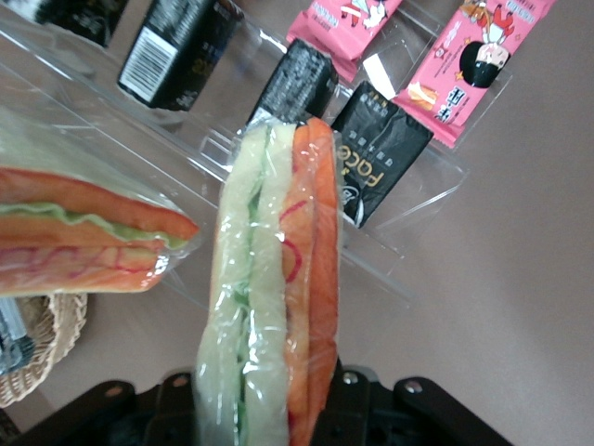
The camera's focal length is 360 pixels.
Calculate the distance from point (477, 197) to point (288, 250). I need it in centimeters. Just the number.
27
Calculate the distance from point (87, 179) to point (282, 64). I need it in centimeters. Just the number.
11
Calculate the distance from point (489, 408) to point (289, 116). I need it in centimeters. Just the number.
37
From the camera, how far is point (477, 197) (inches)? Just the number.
13
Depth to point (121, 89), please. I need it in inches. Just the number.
8
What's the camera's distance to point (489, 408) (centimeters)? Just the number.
37
